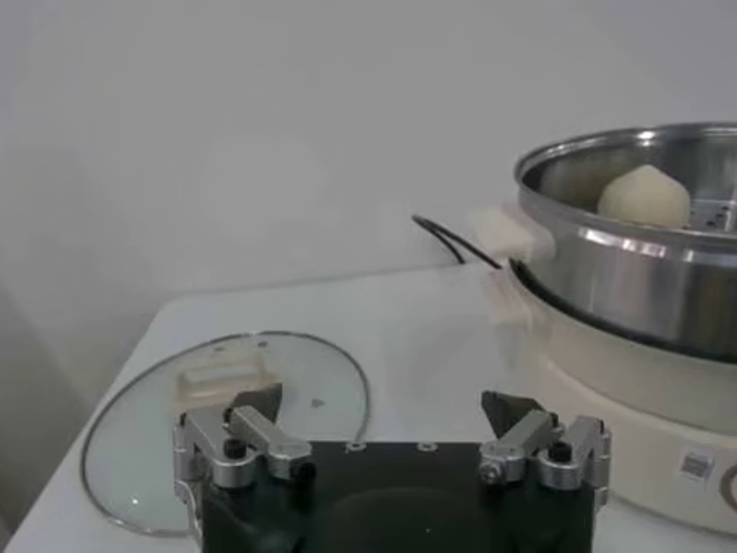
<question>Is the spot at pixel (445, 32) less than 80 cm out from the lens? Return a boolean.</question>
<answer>true</answer>
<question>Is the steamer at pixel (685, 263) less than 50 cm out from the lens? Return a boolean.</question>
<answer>true</answer>
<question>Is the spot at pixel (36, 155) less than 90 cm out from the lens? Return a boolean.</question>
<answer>true</answer>
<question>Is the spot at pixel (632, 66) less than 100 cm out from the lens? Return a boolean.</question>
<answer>true</answer>
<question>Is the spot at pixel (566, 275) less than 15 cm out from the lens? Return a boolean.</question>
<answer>false</answer>
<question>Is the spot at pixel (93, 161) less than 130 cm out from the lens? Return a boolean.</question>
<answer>true</answer>
